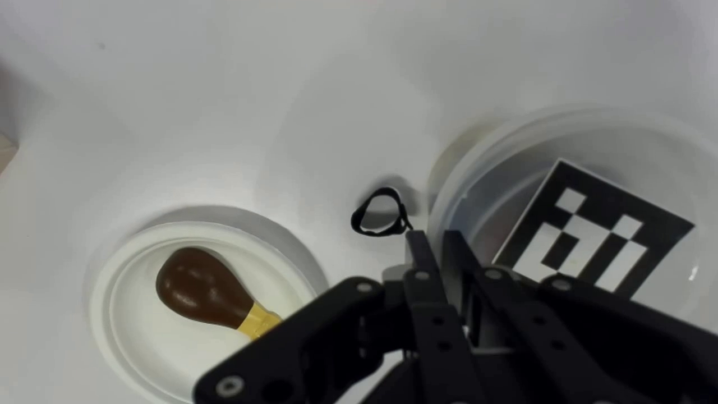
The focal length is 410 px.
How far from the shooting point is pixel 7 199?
254mm

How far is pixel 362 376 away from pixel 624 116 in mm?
196

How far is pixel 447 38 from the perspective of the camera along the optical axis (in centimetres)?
21.2

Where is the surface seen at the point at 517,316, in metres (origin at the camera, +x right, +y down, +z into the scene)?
(0.038, 0.027, 0.099)

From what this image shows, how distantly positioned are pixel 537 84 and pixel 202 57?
0.18 meters

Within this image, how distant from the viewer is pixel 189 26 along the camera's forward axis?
0.704 ft

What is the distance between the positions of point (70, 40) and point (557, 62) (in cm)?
25.8

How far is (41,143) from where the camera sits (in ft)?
0.79

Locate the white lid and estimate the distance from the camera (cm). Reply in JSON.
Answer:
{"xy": [161, 348], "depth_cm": 28.4}

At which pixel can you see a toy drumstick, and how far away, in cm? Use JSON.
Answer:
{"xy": [204, 288], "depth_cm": 25.5}

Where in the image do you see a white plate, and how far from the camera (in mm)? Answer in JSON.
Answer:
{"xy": [102, 302], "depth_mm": 260}

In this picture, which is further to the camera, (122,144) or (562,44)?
(122,144)

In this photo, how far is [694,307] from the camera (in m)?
0.26

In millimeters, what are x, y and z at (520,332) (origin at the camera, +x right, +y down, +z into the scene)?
(36, 29, 94)

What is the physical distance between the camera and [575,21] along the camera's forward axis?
207mm

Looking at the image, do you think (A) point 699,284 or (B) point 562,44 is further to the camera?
(A) point 699,284

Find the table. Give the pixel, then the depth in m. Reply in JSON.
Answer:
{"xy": [224, 112], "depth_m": 0.230}

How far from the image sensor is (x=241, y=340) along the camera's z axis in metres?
0.28

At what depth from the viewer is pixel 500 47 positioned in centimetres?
21.3

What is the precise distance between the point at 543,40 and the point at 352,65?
99 mm

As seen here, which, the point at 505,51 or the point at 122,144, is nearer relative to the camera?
the point at 505,51
